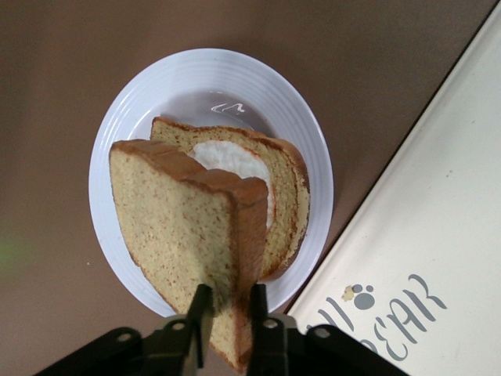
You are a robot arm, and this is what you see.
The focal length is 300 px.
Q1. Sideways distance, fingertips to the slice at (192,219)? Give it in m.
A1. left by 0.02 m

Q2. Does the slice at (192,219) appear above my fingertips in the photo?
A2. yes

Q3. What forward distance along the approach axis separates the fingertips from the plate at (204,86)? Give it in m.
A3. 0.09 m

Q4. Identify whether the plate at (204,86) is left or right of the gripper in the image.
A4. left

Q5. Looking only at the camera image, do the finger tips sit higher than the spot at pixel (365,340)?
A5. yes

